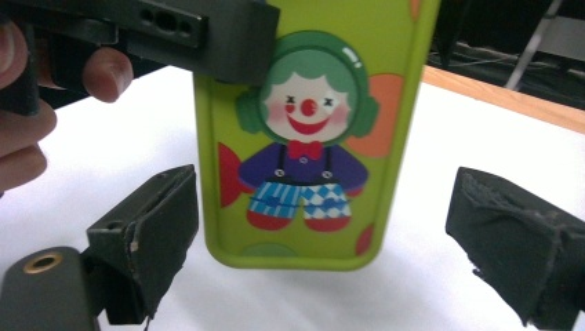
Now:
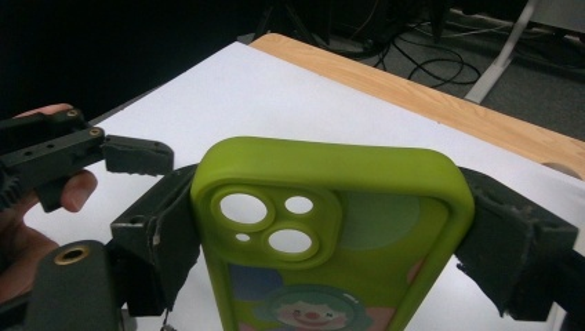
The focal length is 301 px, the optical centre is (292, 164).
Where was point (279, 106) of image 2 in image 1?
hidden
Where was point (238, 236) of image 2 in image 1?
moved
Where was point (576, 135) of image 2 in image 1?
out of view
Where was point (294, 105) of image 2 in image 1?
hidden
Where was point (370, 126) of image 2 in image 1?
hidden
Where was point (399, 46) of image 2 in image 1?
hidden
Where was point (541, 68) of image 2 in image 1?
[549, 97]
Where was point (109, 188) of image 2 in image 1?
[119, 144]
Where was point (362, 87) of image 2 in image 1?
hidden
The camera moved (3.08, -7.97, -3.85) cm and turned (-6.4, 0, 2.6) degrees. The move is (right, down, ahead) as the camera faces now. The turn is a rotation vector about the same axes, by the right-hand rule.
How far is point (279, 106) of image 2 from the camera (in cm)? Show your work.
Same point in image 1: hidden, so can't triangulate
Depth ≈ 44.9 cm
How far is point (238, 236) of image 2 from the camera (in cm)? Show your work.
Same point in image 1: it moved, so can't triangulate
Depth ≈ 8.4 cm
